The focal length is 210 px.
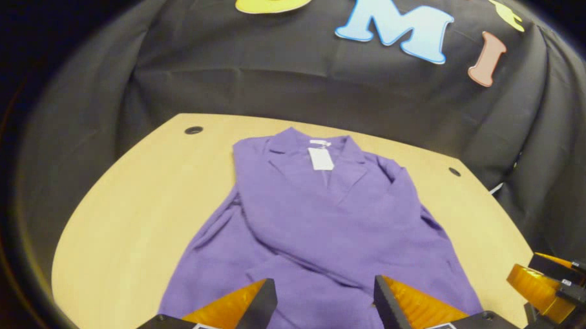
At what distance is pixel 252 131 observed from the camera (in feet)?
2.08

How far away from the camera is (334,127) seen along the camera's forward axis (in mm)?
763

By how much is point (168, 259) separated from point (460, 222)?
1.967 ft

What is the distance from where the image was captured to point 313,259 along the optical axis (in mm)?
234

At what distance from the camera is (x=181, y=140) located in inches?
21.40

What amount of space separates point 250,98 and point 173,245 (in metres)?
0.66

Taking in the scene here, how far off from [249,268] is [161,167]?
0.35 m

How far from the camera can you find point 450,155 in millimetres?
707

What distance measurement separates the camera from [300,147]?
542mm

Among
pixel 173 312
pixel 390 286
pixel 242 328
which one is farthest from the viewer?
pixel 173 312

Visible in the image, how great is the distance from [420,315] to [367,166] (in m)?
0.47

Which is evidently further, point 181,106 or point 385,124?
point 181,106

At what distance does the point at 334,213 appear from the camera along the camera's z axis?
1.039 ft

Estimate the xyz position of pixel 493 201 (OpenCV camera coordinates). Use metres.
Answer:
(0.689, 0.115, 0.454)

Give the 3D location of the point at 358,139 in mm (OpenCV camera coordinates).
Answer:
(220, -104, 683)

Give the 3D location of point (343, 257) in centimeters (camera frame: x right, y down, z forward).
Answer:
(6.3, 13.7, 23.6)

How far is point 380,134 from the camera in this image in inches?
29.14

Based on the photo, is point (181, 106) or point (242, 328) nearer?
point (242, 328)

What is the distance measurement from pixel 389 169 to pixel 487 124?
629 millimetres

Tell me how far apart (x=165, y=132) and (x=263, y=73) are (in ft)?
1.35

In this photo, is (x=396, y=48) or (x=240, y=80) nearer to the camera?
(x=396, y=48)

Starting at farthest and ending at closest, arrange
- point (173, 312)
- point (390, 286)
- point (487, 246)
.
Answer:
1. point (487, 246)
2. point (173, 312)
3. point (390, 286)

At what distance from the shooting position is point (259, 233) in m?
0.27
